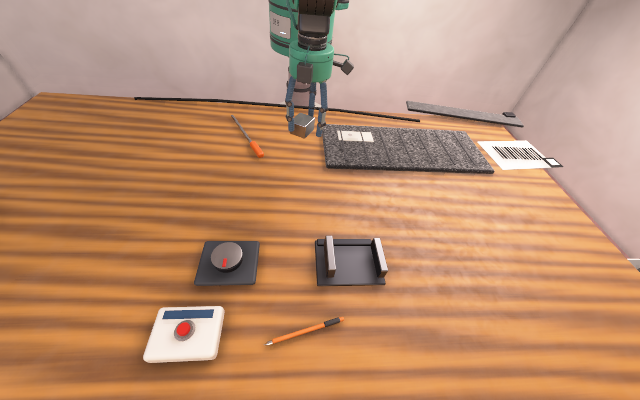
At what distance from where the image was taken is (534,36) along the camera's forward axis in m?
2.109

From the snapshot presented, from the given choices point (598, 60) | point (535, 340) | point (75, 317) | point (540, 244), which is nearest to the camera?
point (75, 317)

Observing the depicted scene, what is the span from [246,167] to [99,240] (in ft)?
1.333

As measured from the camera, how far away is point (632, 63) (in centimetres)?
169.0

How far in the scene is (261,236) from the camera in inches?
25.93

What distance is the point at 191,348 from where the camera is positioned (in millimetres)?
457

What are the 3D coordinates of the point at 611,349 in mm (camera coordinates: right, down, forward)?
(624, 320, 556)

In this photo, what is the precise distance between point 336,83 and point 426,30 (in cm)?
79.3

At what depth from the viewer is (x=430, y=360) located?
1.668 ft

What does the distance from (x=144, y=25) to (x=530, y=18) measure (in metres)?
2.913

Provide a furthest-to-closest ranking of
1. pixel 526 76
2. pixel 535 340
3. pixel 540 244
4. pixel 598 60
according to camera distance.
pixel 526 76 → pixel 598 60 → pixel 540 244 → pixel 535 340

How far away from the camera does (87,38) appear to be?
6.341 ft

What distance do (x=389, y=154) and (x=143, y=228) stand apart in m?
0.766

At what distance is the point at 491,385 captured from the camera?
1.609 feet

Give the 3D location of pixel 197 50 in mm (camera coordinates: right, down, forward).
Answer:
(-960, -1172, 2037)

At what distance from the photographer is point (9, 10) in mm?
1783

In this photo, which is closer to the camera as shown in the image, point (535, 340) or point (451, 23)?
point (535, 340)

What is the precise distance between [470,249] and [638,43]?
221.2 centimetres

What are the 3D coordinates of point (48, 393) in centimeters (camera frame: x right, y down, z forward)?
(-44.1, 31.4, 42.2)

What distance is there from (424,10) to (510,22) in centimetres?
71.4

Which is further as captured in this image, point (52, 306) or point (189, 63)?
point (189, 63)

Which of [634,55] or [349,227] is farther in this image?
[634,55]

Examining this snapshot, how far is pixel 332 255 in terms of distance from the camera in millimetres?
583
